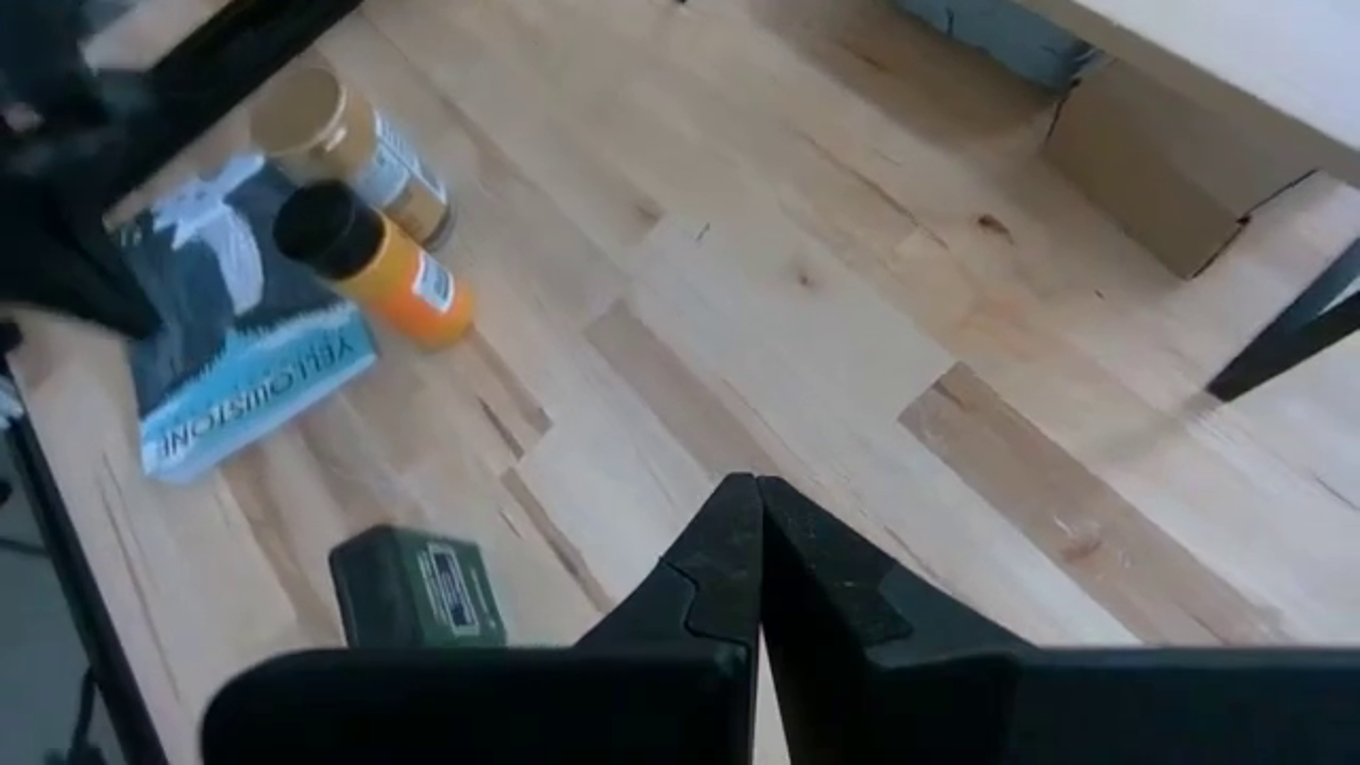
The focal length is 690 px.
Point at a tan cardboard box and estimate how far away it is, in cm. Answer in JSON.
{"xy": [1174, 166], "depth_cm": 30.5}
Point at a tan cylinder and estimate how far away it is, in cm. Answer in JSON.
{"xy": [324, 134], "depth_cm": 34.1}
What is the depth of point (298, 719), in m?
0.035
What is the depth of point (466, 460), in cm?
38.8
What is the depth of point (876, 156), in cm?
39.6
